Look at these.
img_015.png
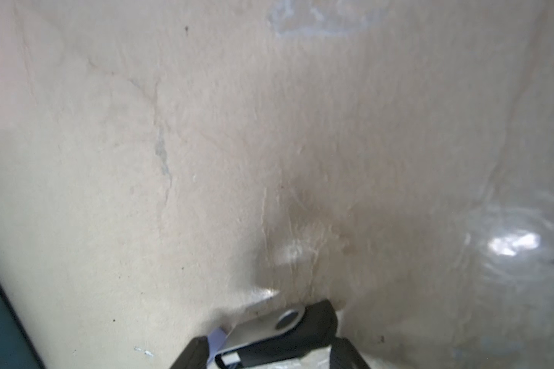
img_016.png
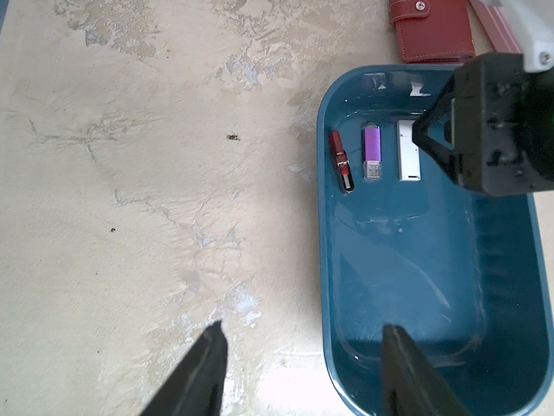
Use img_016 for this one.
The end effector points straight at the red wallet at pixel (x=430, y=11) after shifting 0.124 metres right and 0.071 metres up.
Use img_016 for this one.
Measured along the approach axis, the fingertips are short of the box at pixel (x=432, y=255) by 0.162 metres.
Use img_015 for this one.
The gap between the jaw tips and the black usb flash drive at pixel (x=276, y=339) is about 0.006 metres.
